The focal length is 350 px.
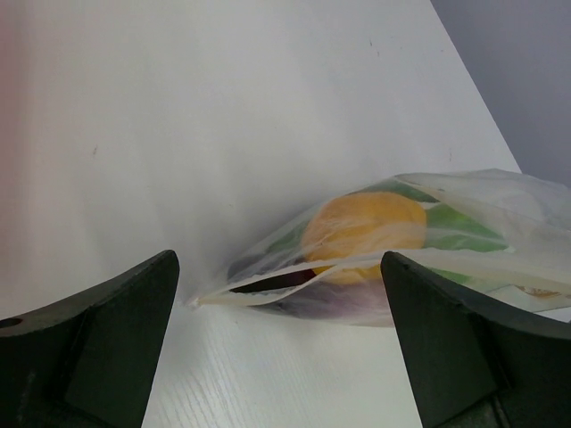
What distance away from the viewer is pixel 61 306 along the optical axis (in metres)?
0.09

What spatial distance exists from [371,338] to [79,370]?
0.32 meters

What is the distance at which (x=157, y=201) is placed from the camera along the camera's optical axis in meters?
0.30

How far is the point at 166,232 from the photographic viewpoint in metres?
0.29

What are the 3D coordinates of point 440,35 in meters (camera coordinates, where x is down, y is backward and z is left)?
(-0.329, -0.622, -0.277)

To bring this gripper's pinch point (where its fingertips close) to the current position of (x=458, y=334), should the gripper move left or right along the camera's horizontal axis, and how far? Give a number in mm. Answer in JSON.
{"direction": "right", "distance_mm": 45}

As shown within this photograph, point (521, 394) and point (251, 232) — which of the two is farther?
point (251, 232)

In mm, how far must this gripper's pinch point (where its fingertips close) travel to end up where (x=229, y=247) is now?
172

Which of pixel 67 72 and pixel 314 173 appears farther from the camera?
pixel 314 173

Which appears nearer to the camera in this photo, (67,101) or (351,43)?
(67,101)

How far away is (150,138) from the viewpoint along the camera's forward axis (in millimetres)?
313

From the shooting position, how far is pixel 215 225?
31.5 centimetres

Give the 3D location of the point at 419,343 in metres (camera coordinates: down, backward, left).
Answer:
(0.041, -0.112, -0.043)

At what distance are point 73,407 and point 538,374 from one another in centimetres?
9.4

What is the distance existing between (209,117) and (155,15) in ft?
0.41

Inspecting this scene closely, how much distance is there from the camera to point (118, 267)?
26.8 centimetres

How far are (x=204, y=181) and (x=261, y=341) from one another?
0.15m

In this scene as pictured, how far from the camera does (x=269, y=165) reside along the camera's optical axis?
0.36 meters

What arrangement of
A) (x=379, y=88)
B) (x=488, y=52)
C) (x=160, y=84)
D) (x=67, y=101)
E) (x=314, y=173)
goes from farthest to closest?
(x=488, y=52) → (x=379, y=88) → (x=314, y=173) → (x=160, y=84) → (x=67, y=101)

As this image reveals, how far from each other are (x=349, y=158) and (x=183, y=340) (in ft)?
0.89

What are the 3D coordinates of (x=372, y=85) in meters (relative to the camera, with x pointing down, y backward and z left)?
(-0.185, -0.485, -0.120)

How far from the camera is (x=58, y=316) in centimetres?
8.0

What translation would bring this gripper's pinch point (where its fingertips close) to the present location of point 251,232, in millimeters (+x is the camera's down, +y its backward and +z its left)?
(-5, -179, 32)

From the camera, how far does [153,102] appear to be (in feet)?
1.07

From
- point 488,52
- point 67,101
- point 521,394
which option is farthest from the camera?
point 488,52

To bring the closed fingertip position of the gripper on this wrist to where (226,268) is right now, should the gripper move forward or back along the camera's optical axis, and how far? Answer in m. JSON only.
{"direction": "forward", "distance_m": 0.157}

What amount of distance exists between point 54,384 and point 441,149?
535mm
